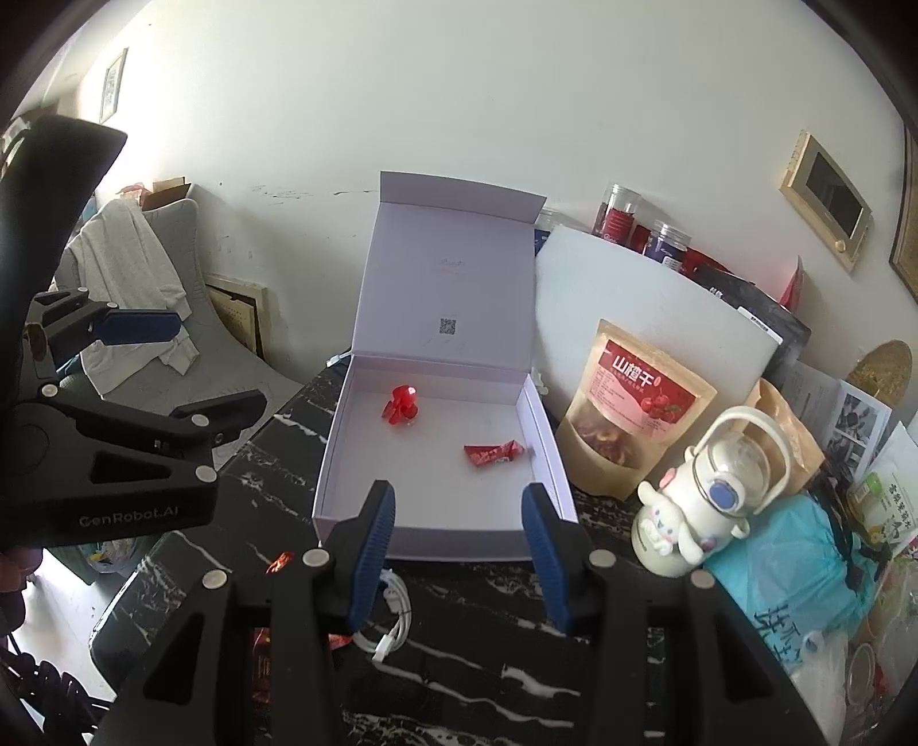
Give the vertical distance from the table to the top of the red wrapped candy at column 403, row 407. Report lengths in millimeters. approximately 47 mm
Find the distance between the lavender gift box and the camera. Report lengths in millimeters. approximately 452 mm
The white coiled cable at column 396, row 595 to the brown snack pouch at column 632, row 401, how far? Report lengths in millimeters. approximately 282 mm
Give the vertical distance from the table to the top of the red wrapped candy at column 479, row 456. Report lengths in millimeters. approximately 23 mm
